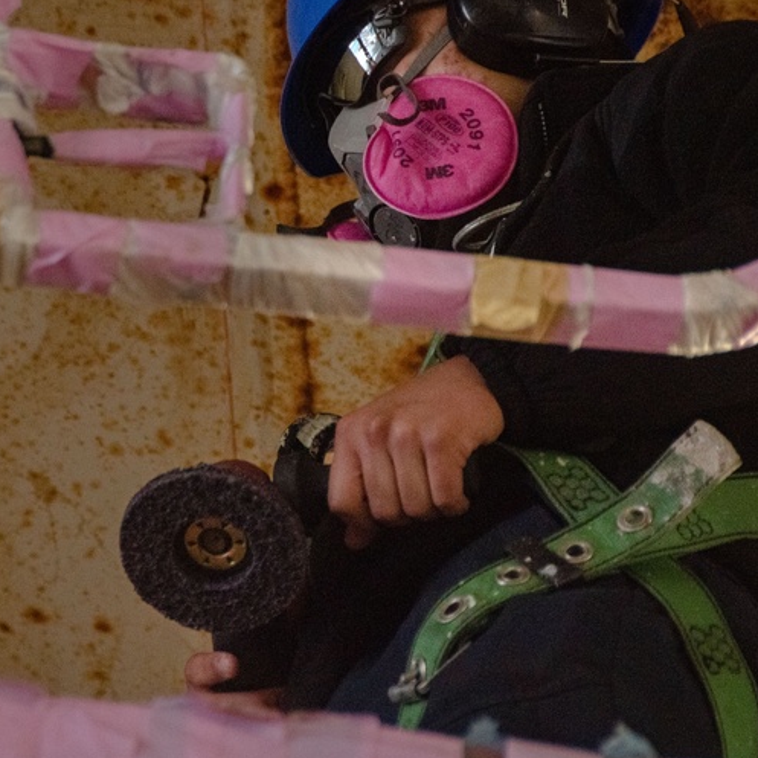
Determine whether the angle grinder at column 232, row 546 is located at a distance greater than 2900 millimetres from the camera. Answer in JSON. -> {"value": false}
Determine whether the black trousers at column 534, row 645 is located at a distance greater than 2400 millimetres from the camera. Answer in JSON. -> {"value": false}
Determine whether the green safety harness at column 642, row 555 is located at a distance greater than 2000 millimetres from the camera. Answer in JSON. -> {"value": false}
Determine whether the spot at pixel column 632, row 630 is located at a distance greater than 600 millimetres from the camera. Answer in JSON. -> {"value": true}
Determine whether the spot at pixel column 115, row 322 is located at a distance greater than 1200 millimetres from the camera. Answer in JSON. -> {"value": true}
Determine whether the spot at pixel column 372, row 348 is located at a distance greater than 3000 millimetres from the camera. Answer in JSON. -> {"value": false}
